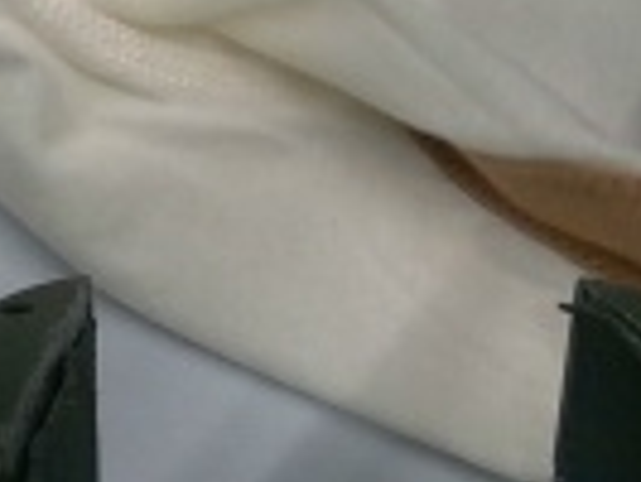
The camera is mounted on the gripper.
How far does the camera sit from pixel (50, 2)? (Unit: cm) 13.7
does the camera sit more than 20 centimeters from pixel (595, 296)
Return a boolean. False
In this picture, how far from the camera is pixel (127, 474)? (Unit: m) 0.126
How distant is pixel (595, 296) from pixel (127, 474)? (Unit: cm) 6.2
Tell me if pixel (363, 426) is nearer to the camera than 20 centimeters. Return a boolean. True
